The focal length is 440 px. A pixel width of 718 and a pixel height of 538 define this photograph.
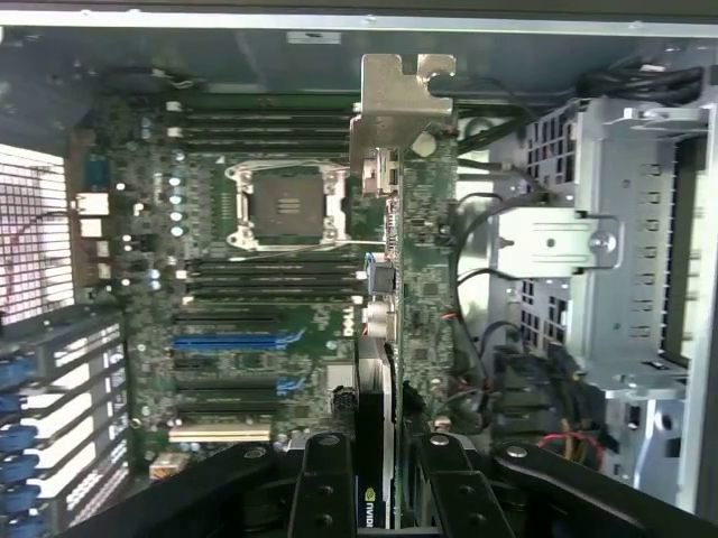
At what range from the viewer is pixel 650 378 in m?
0.277

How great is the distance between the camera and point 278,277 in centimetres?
37.7

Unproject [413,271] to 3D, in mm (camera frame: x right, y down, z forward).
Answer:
(48, -2, 384)

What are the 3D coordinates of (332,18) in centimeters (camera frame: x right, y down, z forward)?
(-1.3, -12.7, 21.7)

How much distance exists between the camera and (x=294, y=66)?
306 millimetres

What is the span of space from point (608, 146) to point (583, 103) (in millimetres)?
34

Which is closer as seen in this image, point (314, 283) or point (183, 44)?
point (183, 44)

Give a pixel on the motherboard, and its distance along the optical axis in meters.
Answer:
[259, 315], 0.380 meters

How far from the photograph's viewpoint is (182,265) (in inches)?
14.73

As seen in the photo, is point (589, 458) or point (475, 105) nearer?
point (589, 458)

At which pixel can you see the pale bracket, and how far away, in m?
(398, 107), 0.111 m

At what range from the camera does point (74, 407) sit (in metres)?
0.308

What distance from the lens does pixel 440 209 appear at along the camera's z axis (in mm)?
378

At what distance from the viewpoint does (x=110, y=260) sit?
362 mm

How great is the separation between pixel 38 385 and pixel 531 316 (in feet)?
1.198

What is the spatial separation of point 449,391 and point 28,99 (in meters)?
0.373

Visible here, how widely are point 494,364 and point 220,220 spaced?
0.255 meters

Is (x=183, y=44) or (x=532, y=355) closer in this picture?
(x=183, y=44)

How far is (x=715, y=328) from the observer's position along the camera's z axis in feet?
0.797

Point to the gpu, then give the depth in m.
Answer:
(426, 257), 0.383 m
